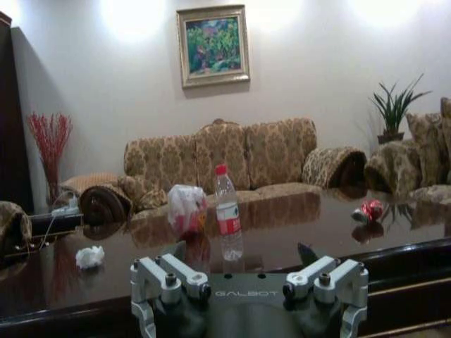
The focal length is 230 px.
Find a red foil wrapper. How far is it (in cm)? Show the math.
Pixel: (371, 208)
Opposite edges: (364, 214), (381, 203)
Apparent span = sqrt((381 - 364)^2 + (214 - 203)^2) = 20 px
Real span: about 7.3 cm
Depth = focal length * real span / apparent span = 230 * 7.3 / 20 = 84.0 cm
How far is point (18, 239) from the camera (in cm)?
137.3
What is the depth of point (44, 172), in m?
2.66
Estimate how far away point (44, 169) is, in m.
2.44
